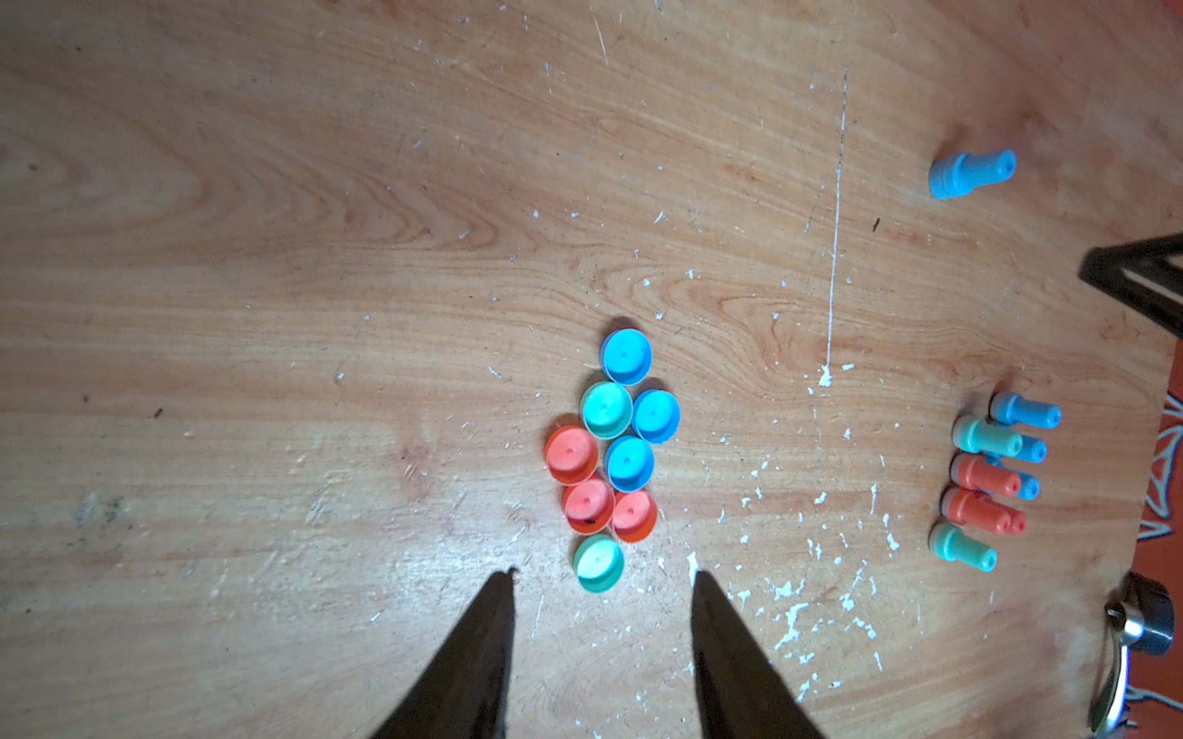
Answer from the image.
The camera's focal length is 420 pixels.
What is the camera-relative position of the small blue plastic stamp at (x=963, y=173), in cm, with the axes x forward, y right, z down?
(26.9, 23.8, -11.3)

